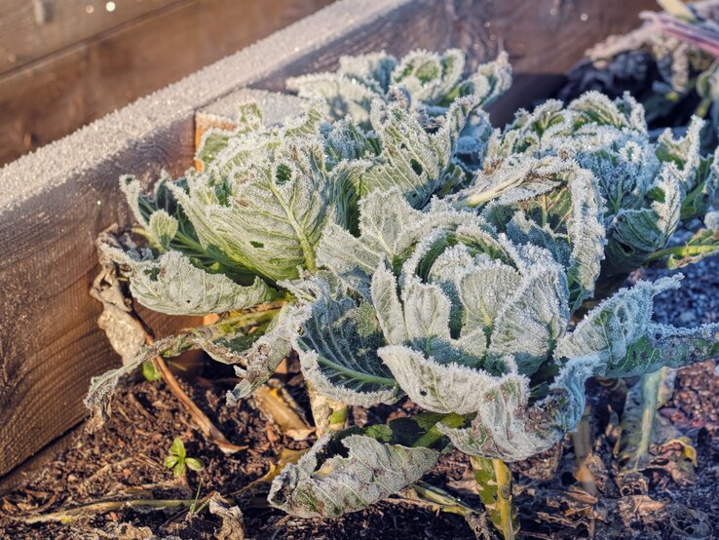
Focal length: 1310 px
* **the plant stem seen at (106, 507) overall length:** 16 cm
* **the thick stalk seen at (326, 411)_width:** 3 cm
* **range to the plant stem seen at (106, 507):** 123 cm
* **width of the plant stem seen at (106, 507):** 1 cm
